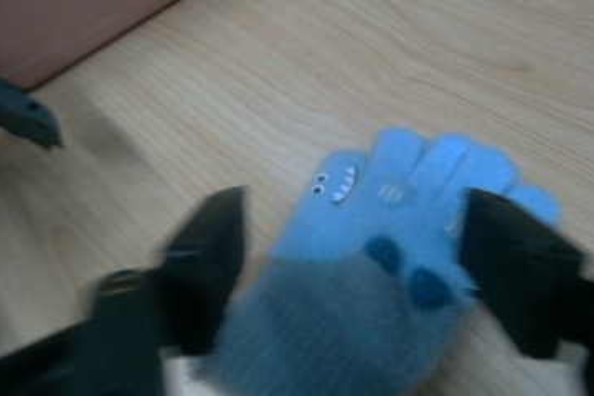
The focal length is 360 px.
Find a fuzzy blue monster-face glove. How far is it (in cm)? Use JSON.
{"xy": [339, 327], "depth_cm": 11.4}
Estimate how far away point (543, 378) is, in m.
0.12
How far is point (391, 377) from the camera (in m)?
0.11
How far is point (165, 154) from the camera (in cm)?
18.2
